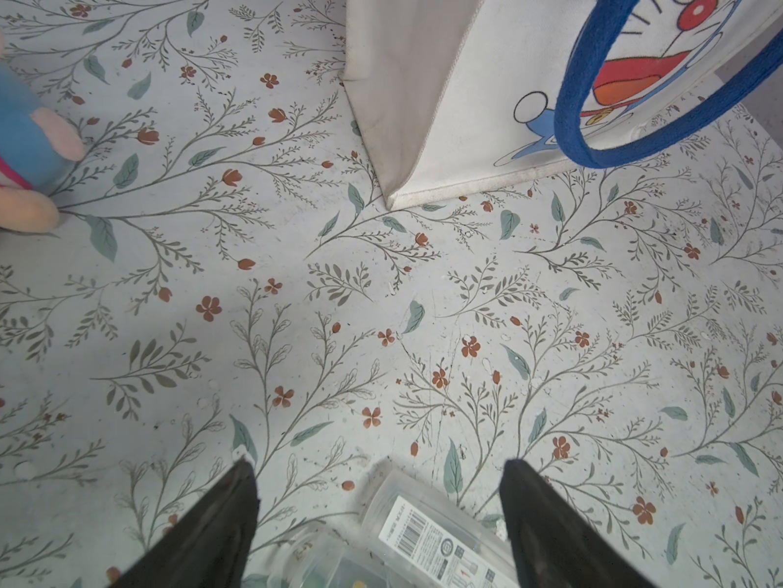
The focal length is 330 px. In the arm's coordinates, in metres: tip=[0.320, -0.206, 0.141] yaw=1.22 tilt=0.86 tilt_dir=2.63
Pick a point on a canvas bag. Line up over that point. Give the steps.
Canvas bag: at (497, 92)
Going straight down, the gripper lands at: (352, 449)
Gap right in the image ~ 0.076 m
Gap up in the image ~ 0.194 m
Image right, in the arm's axes = (cos(yaw), sin(yaw)) = (cos(1.22), sin(1.22)) = (0.344, 0.939)
Image up, in the arm's axes = (-sin(yaw), cos(yaw)) = (-0.939, 0.344)
Move = gap right * image right + gap up * image up = 0.076 * (0.344, 0.939) + 0.194 * (-0.939, 0.344) = (-0.156, 0.138) m
Goal = tip + move = (0.320, -0.206) + (-0.156, 0.138) = (0.164, -0.068) m
Length of the move = sqrt((-0.156)**2 + 0.138**2) = 0.208 m
Already lined up (within 0.02 m)? 0.208 >= 0.02, so no
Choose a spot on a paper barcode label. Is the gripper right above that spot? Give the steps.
Paper barcode label: at (419, 540)
Going straight down, the gripper lands at: (352, 449)
Gap right in the image ~ 0.041 m
Gap up in the image ~ -0.046 m
Image right, in the arm's axes = (cos(yaw), sin(yaw)) = (cos(1.22), sin(1.22)) = (0.344, 0.939)
Image up, in the arm's axes = (-sin(yaw), cos(yaw)) = (-0.939, 0.344)
Move = gap right * image right + gap up * image up = 0.041 * (0.344, 0.939) + (-0.046) * (-0.939, 0.344) = (0.057, 0.023) m
Goal = tip + move = (0.320, -0.206) + (0.057, 0.023) = (0.377, -0.183) m
Length of the move = sqrt(0.057**2 + 0.023**2) = 0.061 m
Lined up (within 0.02 m)? 0.061 >= 0.02, so no
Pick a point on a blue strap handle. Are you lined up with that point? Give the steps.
Blue strap handle: at (605, 23)
Going straight down, the gripper lands at: (352, 449)
Gap right in the image ~ 0.099 m
Gap up in the image ~ 0.175 m
Image right, in the arm's axes = (cos(yaw), sin(yaw)) = (cos(1.22), sin(1.22)) = (0.344, 0.939)
Image up, in the arm's axes = (-sin(yaw), cos(yaw)) = (-0.939, 0.344)
Move = gap right * image right + gap up * image up = 0.099 * (0.344, 0.939) + 0.175 * (-0.939, 0.344) = (-0.130, 0.153) m
Goal = tip + move = (0.320, -0.206) + (-0.130, 0.153) = (0.190, -0.053) m
Length of the move = sqrt((-0.130)**2 + 0.153**2) = 0.201 m
Lined up (within 0.02 m)? 0.201 >= 0.02, so no
